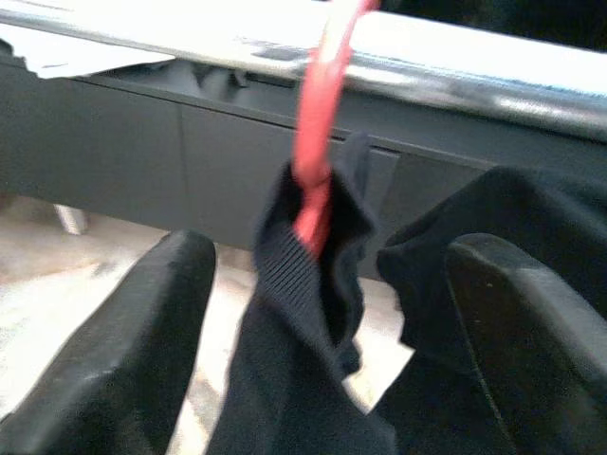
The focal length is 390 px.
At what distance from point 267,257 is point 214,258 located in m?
0.030

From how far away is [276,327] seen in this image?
76mm

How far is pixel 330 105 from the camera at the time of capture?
86mm

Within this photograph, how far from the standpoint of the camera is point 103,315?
63mm

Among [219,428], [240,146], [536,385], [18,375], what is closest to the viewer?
[536,385]

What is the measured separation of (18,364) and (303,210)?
954 millimetres

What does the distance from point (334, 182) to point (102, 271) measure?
100.9cm

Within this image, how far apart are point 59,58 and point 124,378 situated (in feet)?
2.145

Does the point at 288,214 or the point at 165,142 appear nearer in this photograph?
the point at 288,214

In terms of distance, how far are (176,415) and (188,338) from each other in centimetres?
1.5

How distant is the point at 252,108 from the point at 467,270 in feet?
1.695

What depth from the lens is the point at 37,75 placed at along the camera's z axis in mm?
592

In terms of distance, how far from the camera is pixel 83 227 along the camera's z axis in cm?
103.5

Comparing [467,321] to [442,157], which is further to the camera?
[442,157]

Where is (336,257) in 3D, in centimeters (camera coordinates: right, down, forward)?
(0.7, 0.8, 10.0)

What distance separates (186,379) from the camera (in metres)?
0.079

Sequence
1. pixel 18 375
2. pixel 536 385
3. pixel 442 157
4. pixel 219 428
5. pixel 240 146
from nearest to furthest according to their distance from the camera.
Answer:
pixel 536 385 < pixel 219 428 < pixel 442 157 < pixel 240 146 < pixel 18 375

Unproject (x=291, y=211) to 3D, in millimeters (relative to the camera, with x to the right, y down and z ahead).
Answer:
(-4, -4, 93)

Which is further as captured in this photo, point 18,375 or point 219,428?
point 18,375

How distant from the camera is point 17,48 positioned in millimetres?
534

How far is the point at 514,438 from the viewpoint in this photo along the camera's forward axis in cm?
7.2

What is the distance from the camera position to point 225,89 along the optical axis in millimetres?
568

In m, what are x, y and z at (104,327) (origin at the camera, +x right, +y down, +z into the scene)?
(-0.032, 0.016, 0.060)
